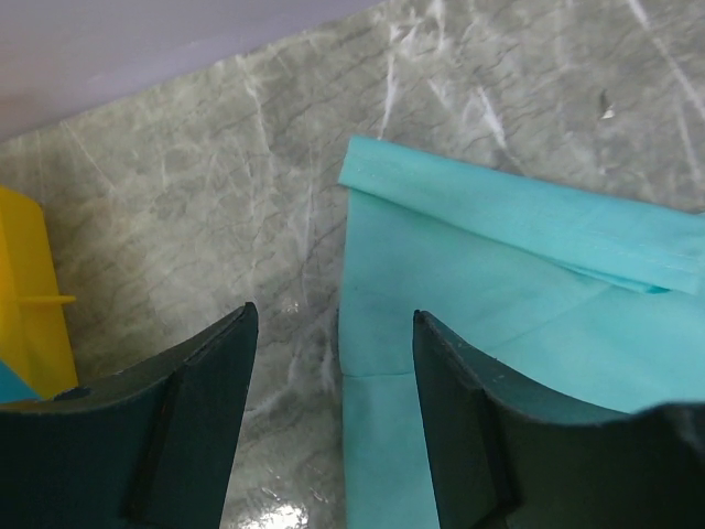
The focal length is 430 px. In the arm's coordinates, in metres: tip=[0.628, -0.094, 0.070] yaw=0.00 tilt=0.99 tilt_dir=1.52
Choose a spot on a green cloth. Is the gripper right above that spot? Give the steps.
Green cloth: pixel (574, 285)
Going straight down, the gripper lands at: (330, 317)
Gap right in the picture ≈ 0.116 m
Gap up in the picture ≈ 0.016 m
Picture right, in the arm's axes = (cos(yaw), sin(yaw)) = (cos(0.00), sin(0.00)) = (1.000, 0.000)
Picture up, in the arm's axes = (-sin(yaw), cos(yaw)) = (0.000, 1.000)
Move = gap right × picture right + gap up × picture up = 0.116 × (1.000, 0.000) + 0.016 × (0.000, 1.000) = (0.116, 0.016) m
New position = tip + move = (0.628, -0.094) + (0.116, 0.016) = (0.744, -0.078) m
Length of the move = √(0.116² + 0.016²) = 0.117 m
Lined up (within 0.02 m)? 0.117 ≥ 0.02, so no
